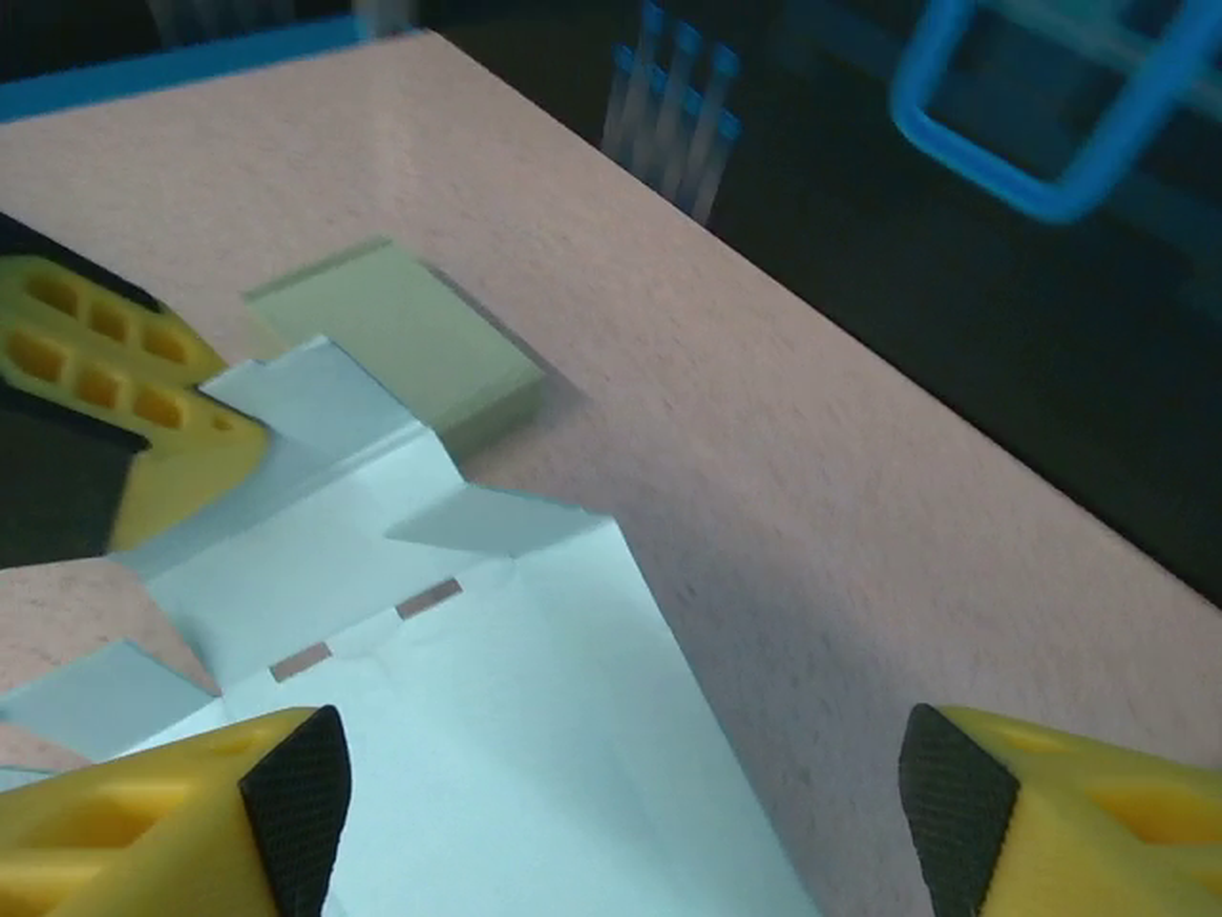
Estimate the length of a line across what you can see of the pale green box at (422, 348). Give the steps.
Physical size ~ 17.1 cm
Edge pixels: (283, 277), (537, 408)
Apparent size = sqrt((537 - 283)**2 + (408 - 277)**2) = 286 px
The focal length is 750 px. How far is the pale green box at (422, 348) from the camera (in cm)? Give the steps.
Distance = focal length * physical size / apparent size = 750 * 17.1 / 286 = 44.8 cm
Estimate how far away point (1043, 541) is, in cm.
47.1
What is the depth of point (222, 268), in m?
0.500
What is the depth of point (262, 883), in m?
0.073
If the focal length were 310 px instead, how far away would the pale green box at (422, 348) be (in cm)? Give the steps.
Distance = focal length * physical size / apparent size = 310 * 17.1 / 286 = 18.5 cm
